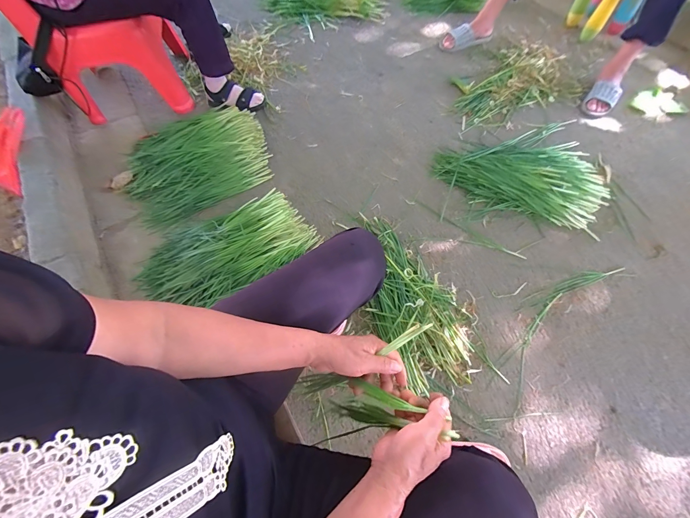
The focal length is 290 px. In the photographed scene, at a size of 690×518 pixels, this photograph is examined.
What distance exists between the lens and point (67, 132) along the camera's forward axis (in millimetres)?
1118

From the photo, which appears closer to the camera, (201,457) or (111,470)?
(111,470)

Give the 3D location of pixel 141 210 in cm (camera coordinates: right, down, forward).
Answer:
(-68.1, -16.3, 98.1)

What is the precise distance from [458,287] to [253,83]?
1.115 m

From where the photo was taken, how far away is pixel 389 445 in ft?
1.105

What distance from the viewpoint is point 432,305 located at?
790 mm

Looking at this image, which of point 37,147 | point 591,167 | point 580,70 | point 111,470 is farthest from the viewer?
point 580,70

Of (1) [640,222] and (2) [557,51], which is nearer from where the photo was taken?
(1) [640,222]

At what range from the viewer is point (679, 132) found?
3.749 feet

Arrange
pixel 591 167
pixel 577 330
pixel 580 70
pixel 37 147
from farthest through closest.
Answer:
pixel 580 70, pixel 591 167, pixel 37 147, pixel 577 330

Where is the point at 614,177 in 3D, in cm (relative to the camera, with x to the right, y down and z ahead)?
(95.9, -29.0, 104.4)

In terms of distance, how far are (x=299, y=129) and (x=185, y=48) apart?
688 mm

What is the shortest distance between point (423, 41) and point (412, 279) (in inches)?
47.66

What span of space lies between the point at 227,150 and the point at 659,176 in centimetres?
151.4

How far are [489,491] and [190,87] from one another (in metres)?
1.521

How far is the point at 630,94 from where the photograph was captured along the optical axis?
1.221 meters

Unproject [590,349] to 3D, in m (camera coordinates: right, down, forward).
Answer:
(0.664, 0.245, 0.793)

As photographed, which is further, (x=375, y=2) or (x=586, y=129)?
(x=375, y=2)

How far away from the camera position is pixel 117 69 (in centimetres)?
121.5

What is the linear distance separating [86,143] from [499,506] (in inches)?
62.07

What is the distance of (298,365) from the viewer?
1.264 feet

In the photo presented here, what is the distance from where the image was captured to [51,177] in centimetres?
88.0

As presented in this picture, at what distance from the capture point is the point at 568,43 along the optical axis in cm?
138.4
